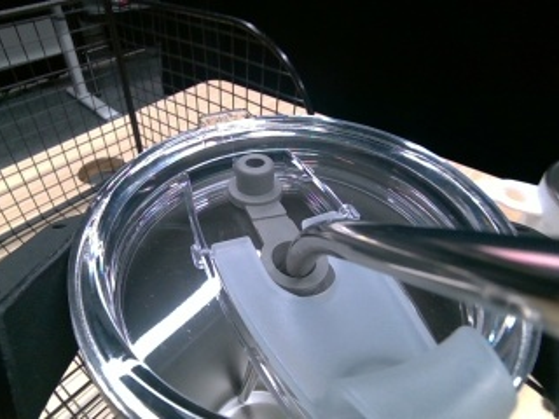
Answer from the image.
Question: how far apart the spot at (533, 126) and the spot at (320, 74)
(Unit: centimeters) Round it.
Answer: Roughly 52 centimeters in a straight line.

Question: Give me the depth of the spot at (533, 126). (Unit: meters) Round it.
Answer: It's 0.76 meters away.

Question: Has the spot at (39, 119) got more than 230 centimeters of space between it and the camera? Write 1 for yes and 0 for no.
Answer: 0

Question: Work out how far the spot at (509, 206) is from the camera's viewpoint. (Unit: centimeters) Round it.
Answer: 22 centimeters or so.

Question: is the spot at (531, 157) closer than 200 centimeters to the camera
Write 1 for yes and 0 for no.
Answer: 1

